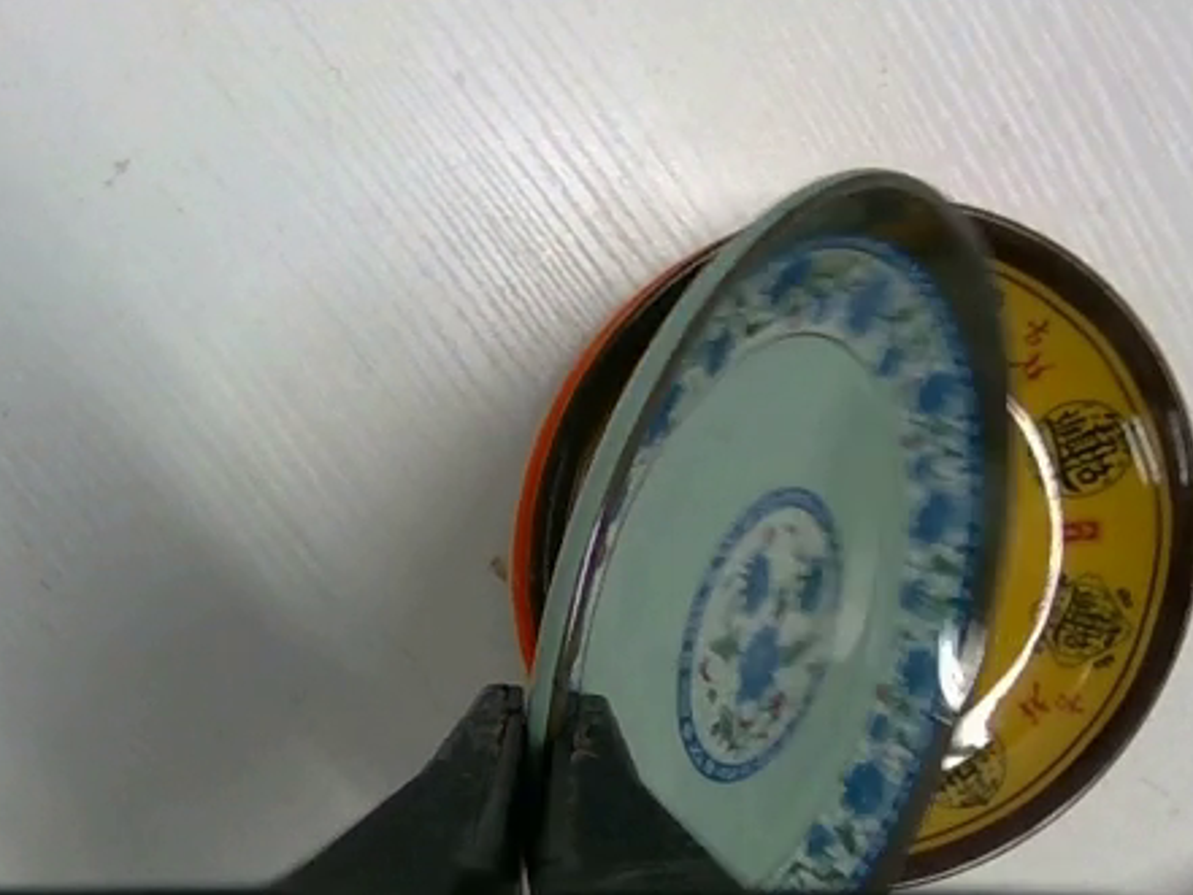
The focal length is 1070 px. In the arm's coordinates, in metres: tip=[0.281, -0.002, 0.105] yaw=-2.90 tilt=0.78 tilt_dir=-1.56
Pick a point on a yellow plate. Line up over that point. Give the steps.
Yellow plate: pixel (1102, 558)
Spot straight below the gripper: (472, 617)
Error right in the image ≈ 0.144 m
Error up in the image ≈ 0.014 m
Image right, in the arm's axes = (cos(yaw), sin(yaw)) = (cos(-2.90), sin(-2.90)) = (-0.971, -0.239)
Image up, in the arm's axes = (-sin(yaw), cos(yaw)) = (0.239, -0.971)
Move = error right × image right + error up × image up = 0.144 × (-0.971, -0.239) + 0.014 × (0.239, -0.971) = (-0.136, -0.048) m
Target = tip + move = (0.281, -0.002) + (-0.136, -0.048) = (0.145, -0.050) m
Length of the move = √((-0.136)² + (-0.048)²) = 0.144 m
Already lined up (within 0.02 m)? 0.144 ≥ 0.02, so no
